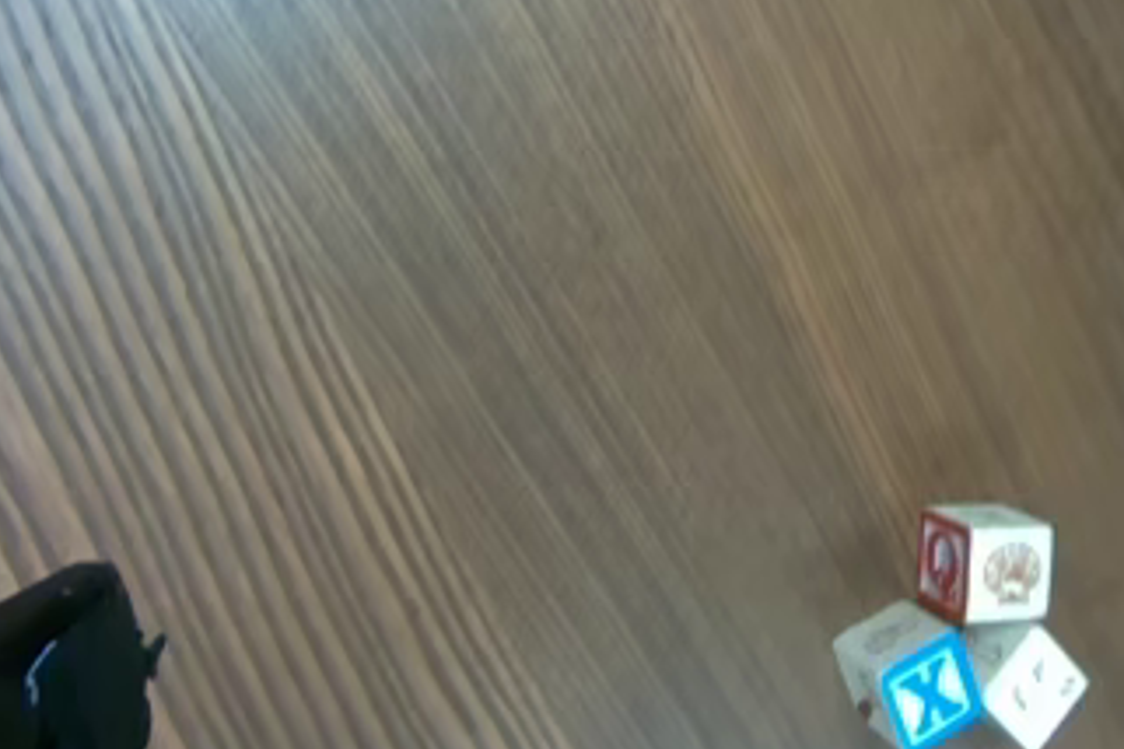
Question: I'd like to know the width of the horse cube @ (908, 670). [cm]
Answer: 3.5 centimetres

